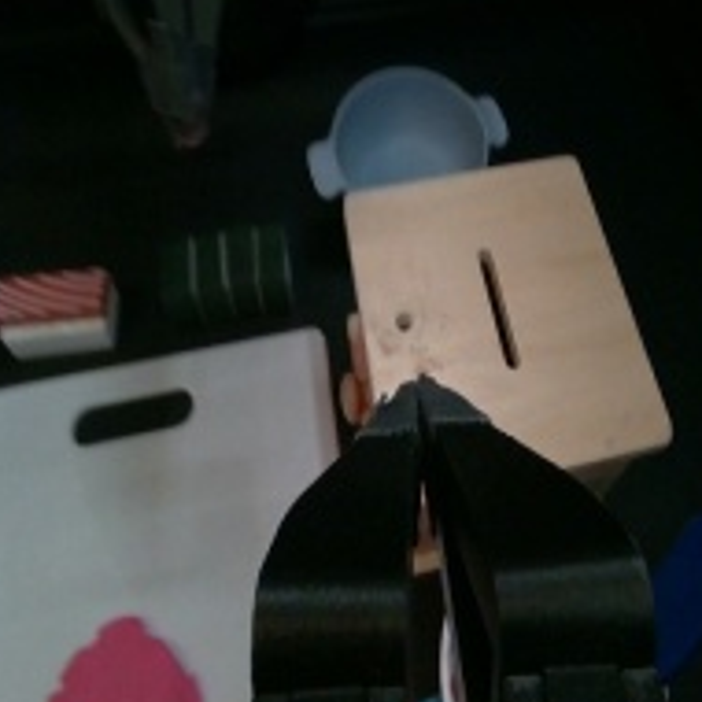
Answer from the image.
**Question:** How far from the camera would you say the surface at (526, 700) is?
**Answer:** 70 mm.

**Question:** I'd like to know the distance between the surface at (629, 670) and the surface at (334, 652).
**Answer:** 37 mm.

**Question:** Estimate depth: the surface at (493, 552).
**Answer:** 77 mm.

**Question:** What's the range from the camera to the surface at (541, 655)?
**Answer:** 70 mm.

